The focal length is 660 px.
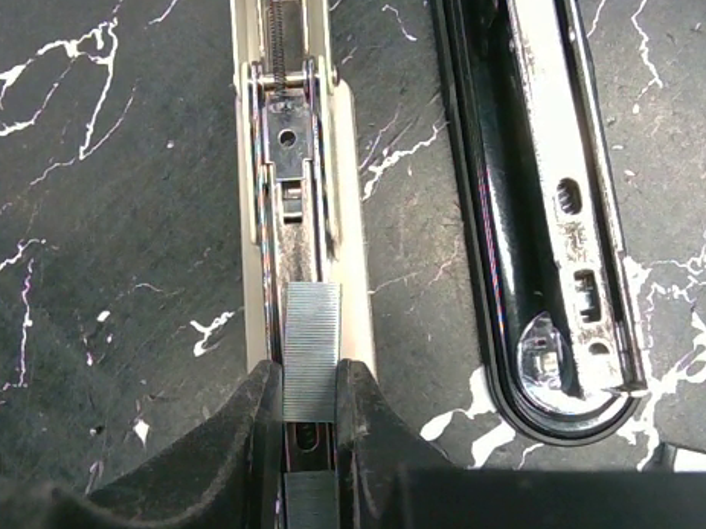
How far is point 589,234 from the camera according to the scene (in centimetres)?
15.5

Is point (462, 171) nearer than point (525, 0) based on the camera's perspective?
No

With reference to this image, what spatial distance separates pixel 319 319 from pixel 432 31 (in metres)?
0.094

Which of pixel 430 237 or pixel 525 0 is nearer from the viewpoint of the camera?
pixel 525 0

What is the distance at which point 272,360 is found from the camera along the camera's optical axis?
0.484 feet

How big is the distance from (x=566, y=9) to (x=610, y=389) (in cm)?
8.9

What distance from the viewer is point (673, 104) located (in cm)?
18.5

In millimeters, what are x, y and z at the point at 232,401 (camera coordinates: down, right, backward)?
(24, -21, -115)

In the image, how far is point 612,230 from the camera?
0.501 ft

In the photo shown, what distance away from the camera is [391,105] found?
18.8cm

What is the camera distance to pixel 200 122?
0.626ft

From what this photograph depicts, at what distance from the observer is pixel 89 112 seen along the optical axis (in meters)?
0.192

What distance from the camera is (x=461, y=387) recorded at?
0.182 metres

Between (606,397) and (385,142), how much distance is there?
0.298 ft

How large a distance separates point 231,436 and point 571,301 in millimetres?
90

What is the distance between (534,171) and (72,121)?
131 mm

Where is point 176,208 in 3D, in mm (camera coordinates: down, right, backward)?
(-16, -51, -189)

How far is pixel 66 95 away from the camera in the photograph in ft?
0.633

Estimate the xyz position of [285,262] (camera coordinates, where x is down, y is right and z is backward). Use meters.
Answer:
(0.000, -0.016, -0.158)

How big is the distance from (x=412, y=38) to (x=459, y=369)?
94mm

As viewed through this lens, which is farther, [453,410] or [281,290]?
[453,410]
